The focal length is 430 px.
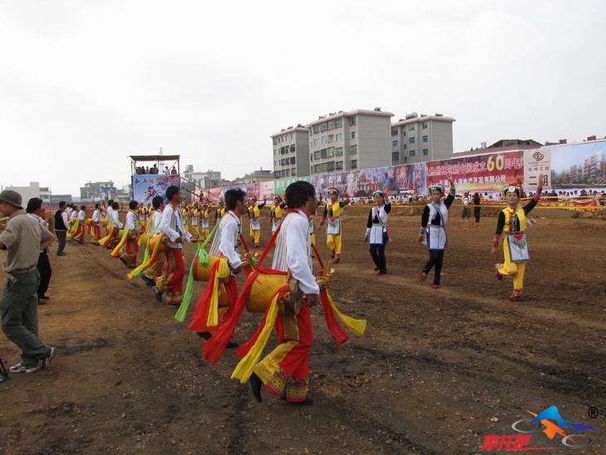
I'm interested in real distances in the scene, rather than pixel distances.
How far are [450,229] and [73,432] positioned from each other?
20094 mm

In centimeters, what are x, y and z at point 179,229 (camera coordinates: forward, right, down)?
(749, -216, 3)

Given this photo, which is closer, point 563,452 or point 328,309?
point 563,452

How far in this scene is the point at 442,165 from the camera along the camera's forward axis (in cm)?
2965

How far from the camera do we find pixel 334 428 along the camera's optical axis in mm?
3390

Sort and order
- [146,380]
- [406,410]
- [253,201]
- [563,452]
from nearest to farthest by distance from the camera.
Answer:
[563,452] < [406,410] < [146,380] < [253,201]

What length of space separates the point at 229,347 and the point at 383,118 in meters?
66.8

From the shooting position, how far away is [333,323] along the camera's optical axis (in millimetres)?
4000

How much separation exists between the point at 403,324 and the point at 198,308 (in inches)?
113

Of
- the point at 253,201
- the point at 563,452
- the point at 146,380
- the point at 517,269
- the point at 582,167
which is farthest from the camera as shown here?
the point at 582,167

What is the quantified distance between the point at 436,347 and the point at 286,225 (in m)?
2.63

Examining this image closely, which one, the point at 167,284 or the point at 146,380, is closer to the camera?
the point at 146,380

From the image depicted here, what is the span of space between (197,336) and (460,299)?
4.34m

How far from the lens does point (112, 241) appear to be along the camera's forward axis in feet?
45.8

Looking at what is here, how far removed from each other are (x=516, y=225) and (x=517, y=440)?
4576mm

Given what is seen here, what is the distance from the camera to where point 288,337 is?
365cm

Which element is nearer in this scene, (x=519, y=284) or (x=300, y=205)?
(x=300, y=205)

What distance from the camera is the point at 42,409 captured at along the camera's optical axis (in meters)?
3.87

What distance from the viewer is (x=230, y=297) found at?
5.13 metres

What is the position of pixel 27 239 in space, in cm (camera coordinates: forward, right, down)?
(461, -296, 13)

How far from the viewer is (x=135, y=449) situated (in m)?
3.20

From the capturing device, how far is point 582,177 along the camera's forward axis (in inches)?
871

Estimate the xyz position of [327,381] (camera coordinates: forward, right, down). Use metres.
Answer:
(4.26, 0.24, 1.53)
